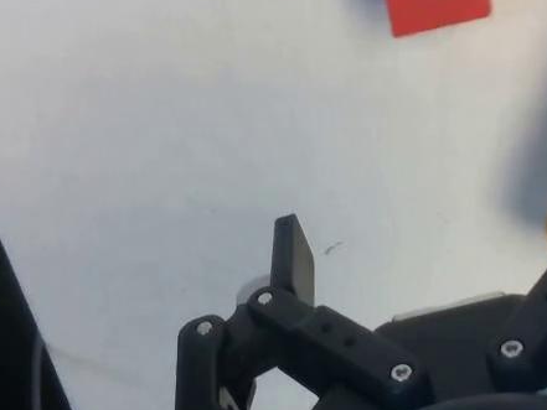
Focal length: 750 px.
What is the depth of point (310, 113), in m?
0.455
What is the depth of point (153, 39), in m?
0.431
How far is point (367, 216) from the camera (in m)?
0.503
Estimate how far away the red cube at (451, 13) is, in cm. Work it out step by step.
Actual span ≈ 4.7 cm
Edges: (390, 13), (489, 13)
Apparent span = 489 − 390 = 99 px
Distance from the camera = focal length × actual span ÷ apparent span = 750 × 4.7 ÷ 99 = 35.6 cm
